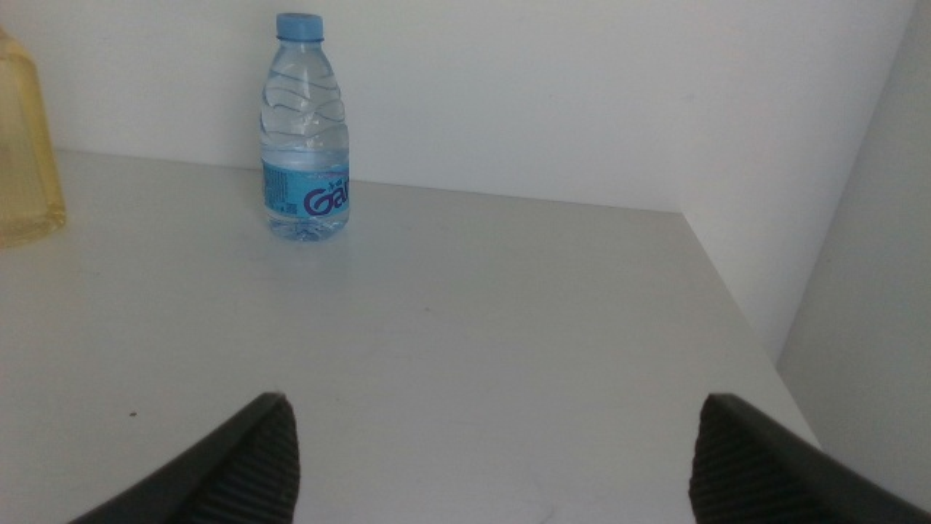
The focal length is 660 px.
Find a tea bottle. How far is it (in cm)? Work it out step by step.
Pixel: (26, 153)
Endpoints: (33, 63), (33, 240)
Apparent span = 240 - 63 = 177 px
Real span ≈ 12.8 cm
Distance from the camera = focal length × real span / apparent span = 660 × 12.8 / 177 = 47.7 cm
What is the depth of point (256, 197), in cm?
60.4
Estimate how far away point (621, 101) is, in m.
0.605
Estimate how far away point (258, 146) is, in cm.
63.2
